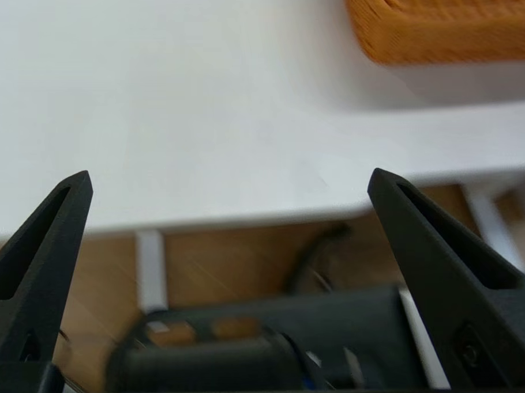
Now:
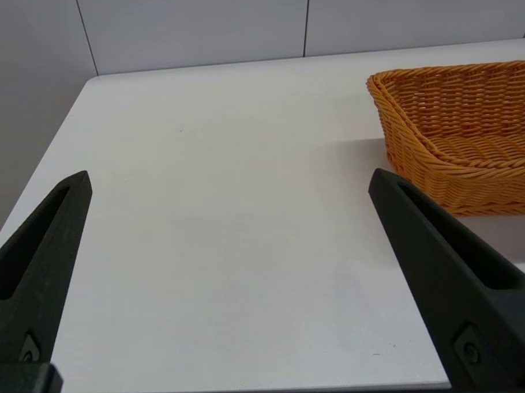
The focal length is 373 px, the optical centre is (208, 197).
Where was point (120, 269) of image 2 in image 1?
[76, 122]
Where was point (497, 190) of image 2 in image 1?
[437, 40]
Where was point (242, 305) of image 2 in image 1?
[195, 152]
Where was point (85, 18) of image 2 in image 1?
out of view
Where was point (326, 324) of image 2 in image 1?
[269, 166]
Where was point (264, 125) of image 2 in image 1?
out of view
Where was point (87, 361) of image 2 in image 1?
hidden
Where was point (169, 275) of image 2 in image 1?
[126, 126]
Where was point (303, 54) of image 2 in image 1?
out of view
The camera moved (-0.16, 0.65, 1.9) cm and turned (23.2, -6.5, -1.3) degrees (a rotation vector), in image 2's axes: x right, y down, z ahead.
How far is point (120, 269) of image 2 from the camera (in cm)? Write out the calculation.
In image 1: (76, 122)
Lens distortion: small
Without the rotation = (76, 122) rotated by (-23.2, 6.5, 1.3) degrees = (122, 273)
Shift in y = 273 − 269 = 4 px, too small to triangulate
Estimated depth ≈ 35.6 cm
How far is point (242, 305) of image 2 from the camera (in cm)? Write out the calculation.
In image 1: (195, 152)
Lens distortion: small
Without the rotation = (195, 152) rotated by (-23.2, 6.5, 1.3) degrees = (238, 307)
Shift in x = 238 − 242 = -4 px, too small to triangulate
Estimated depth ≈ 31.5 cm
